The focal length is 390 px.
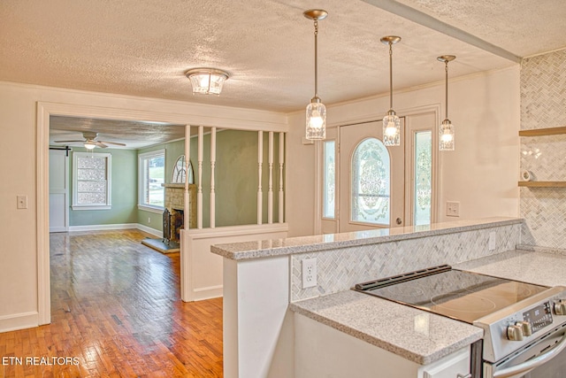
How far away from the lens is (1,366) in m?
2.72

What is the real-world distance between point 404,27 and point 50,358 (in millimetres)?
3249

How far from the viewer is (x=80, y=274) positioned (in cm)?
543

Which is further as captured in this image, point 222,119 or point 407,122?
point 222,119

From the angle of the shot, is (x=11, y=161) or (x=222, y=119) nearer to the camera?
(x=11, y=161)

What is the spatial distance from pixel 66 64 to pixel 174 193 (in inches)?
200

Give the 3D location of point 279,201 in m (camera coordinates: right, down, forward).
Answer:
(-0.04, 0.16, 4.98)

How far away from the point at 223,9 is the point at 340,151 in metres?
2.51

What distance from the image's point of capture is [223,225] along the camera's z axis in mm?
5730

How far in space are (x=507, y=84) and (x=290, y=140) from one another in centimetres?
260

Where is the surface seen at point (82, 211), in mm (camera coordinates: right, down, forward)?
(-5098, 563, 9836)

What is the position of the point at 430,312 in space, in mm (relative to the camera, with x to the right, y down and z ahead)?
(545, 455, 1431)

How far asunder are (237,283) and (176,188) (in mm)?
6490

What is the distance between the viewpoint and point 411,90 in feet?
11.2

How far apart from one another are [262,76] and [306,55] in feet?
2.11

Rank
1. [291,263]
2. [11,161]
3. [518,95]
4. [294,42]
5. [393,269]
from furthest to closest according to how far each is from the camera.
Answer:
[11,161]
[518,95]
[294,42]
[393,269]
[291,263]

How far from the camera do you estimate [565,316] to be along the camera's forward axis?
65.6 inches

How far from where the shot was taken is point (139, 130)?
621 centimetres

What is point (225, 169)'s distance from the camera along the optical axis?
597 centimetres

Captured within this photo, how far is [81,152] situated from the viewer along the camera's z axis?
9.84 m

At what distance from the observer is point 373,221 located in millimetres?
3797

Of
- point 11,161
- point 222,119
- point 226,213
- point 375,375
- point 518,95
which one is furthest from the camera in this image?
point 226,213
